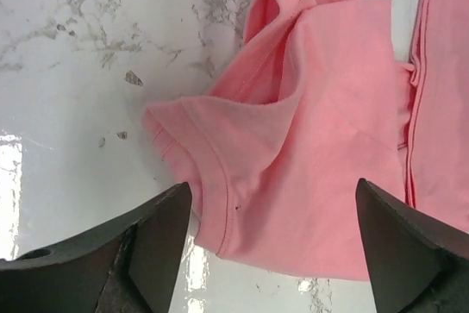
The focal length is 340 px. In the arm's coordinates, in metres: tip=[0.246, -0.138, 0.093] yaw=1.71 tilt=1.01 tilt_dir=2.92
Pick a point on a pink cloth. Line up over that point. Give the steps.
Pink cloth: at (315, 110)
Where the gripper would land: (226, 184)
Gap right in the image ~ 0.055 m
Gap up in the image ~ 0.045 m
Image right, in the arm's axes = (cos(yaw), sin(yaw)) = (cos(1.71), sin(1.71)) = (-0.139, 0.990)
Image up, in the arm's axes = (-sin(yaw), cos(yaw)) = (-0.990, -0.139)
Move = gap right * image right + gap up * image up = 0.055 * (-0.139, 0.990) + 0.045 * (-0.990, -0.139) = (-0.052, 0.048) m
New position = tip + move = (0.246, -0.138) + (-0.052, 0.048) = (0.194, -0.090) m
Distance to move = sqrt((-0.052)**2 + 0.048**2) = 0.071 m
Lined up before moving (within 0.02 m)? 0.071 >= 0.02, so no
